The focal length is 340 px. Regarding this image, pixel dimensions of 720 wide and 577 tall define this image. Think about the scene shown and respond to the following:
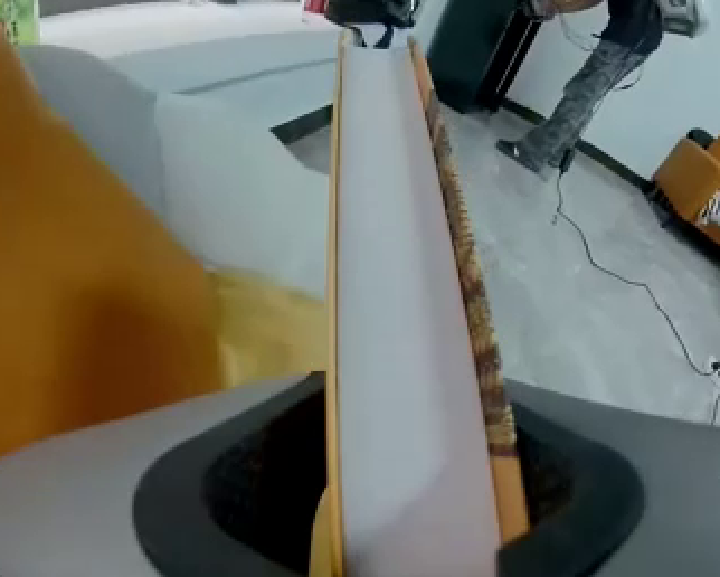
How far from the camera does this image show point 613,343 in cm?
89.5

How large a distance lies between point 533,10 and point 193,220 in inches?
71.27

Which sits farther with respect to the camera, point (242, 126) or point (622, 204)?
point (622, 204)

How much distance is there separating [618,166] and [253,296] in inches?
104.84

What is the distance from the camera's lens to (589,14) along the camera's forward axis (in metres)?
1.443

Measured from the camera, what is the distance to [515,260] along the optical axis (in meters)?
1.004

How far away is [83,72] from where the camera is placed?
0.282 metres

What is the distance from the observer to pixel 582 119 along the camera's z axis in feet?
3.974

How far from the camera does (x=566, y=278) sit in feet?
3.367

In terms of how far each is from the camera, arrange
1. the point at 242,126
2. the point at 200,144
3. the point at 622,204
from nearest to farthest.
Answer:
the point at 200,144, the point at 242,126, the point at 622,204

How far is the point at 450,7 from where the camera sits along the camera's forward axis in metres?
1.357

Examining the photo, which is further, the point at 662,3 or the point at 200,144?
the point at 662,3

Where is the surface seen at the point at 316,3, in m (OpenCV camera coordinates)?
(-0.126, -0.719, 0.665)

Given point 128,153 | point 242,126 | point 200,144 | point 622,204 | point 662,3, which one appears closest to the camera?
point 128,153

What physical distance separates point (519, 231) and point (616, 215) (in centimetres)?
88.4

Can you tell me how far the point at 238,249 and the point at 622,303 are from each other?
4.105ft

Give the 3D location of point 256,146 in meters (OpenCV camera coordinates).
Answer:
(-0.156, -0.203, 0.454)

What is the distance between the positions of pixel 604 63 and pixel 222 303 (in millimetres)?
1666

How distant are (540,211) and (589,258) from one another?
0.900 ft

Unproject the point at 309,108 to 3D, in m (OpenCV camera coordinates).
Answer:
(-0.166, -0.556, 0.950)

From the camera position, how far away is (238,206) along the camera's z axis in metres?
0.431

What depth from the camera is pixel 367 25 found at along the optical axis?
3.047 ft

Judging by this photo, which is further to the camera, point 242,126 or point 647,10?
point 647,10
